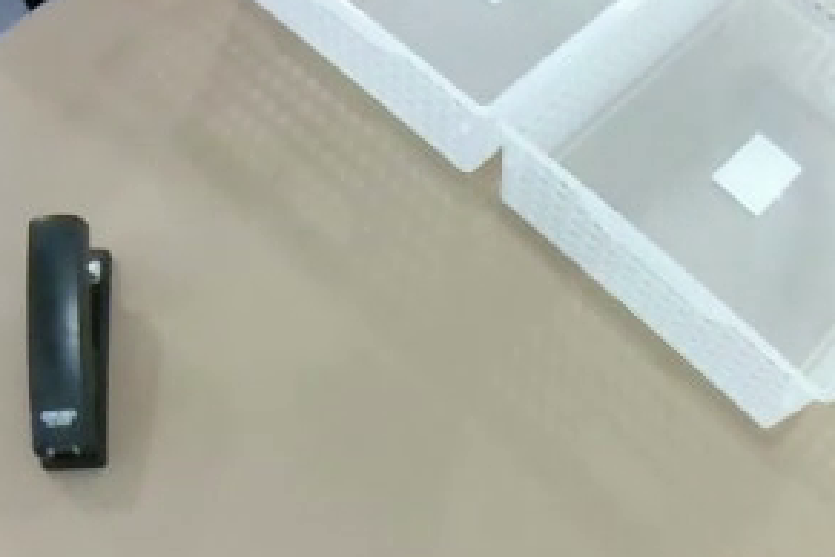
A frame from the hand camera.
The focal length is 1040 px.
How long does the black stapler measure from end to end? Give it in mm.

119 mm.

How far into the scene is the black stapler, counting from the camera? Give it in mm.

477 mm.

